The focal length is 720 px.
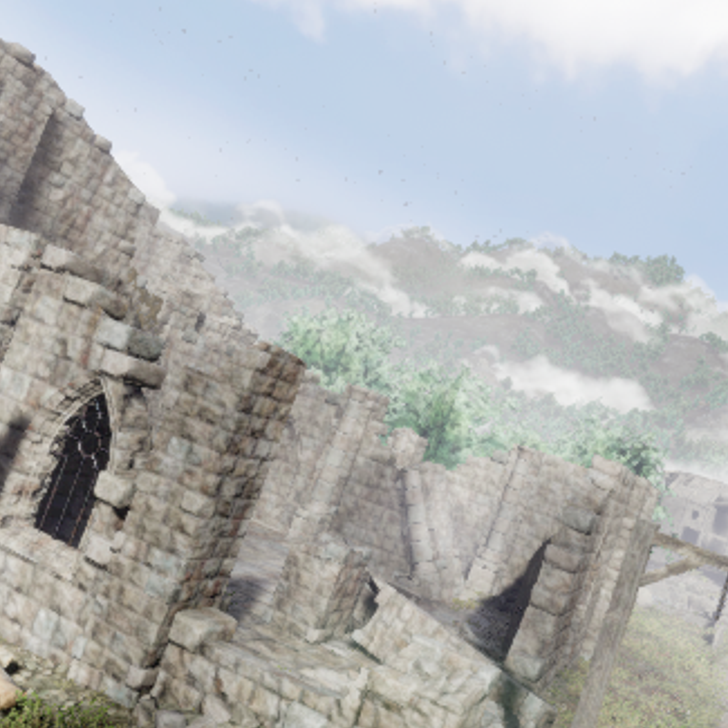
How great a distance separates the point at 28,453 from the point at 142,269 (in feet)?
90.8

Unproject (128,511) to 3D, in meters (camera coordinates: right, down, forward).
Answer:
(-3.54, 2.34, 11.65)

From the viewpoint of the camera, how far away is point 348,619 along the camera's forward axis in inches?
640

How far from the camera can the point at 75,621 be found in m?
12.0

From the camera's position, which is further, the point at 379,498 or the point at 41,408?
the point at 379,498

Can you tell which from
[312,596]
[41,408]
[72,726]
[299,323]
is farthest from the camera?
[299,323]

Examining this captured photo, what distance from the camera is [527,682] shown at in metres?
14.6

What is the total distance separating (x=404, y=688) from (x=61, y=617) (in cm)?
613

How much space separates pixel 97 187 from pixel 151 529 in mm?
18866

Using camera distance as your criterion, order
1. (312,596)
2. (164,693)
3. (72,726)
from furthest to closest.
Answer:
(312,596) → (164,693) → (72,726)

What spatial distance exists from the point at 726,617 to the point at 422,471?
23.2 meters

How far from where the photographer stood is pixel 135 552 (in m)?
11.4

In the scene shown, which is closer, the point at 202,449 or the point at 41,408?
the point at 202,449

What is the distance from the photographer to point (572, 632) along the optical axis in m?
18.8

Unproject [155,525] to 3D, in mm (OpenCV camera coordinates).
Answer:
(-3075, 2499, 11375)

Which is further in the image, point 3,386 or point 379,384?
point 379,384

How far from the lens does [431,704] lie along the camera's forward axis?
8902mm

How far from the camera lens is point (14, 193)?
24.2 meters

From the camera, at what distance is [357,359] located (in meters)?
44.9

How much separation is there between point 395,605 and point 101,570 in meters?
6.25

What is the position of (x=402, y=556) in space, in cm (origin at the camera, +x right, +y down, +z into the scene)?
(146, 678, 2474)

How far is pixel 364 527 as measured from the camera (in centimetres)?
2560

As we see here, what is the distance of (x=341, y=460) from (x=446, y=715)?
17477 mm
